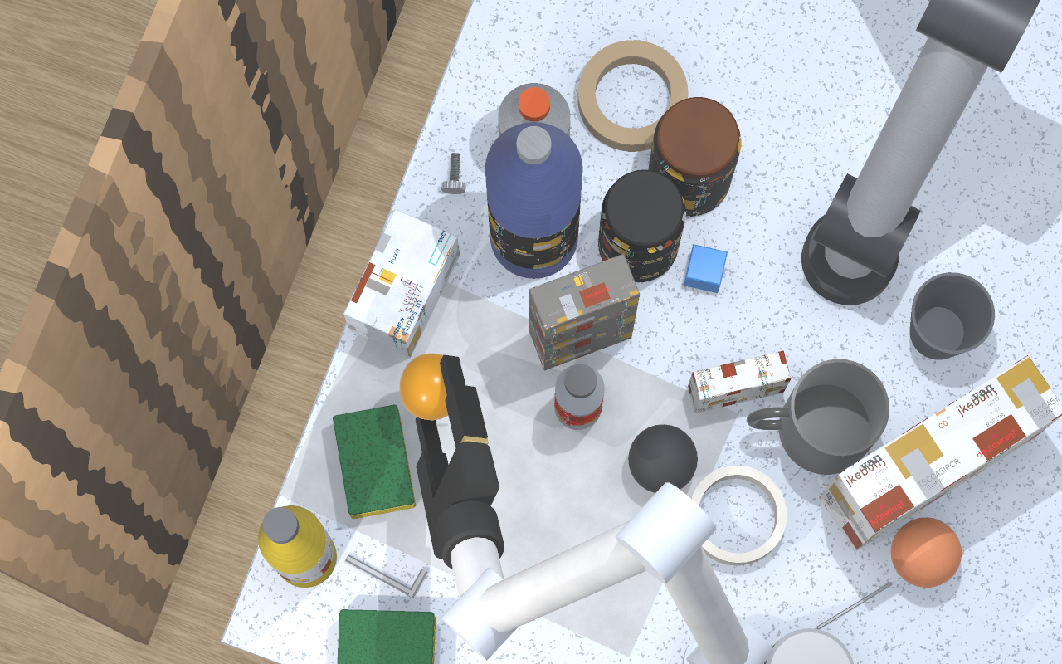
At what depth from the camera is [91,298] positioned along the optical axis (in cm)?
216.0

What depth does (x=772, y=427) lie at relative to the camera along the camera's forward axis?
7.244ft

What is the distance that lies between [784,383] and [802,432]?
0.068 m

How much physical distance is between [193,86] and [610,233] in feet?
1.459

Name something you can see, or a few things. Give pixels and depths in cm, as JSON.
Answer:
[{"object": "ball", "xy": [926, 552], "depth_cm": 214.5}, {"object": "hex key", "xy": [387, 578], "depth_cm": 220.0}]

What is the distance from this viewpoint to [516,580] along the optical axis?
74.42 inches

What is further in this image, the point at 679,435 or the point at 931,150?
the point at 679,435

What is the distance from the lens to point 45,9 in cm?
320.0

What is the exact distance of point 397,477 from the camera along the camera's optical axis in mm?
2194

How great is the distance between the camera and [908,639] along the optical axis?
2.193 meters

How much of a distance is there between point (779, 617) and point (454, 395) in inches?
15.67

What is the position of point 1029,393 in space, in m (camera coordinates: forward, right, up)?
(2.097, 0.457, -0.057)

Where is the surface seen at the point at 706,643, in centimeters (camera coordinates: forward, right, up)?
(196.9, 15.1, -26.8)

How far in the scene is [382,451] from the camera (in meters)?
2.200

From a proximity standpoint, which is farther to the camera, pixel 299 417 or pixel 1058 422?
pixel 299 417

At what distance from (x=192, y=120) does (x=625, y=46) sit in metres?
0.441

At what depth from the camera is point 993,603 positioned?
220.0 cm

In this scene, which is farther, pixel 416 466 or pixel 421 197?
pixel 421 197
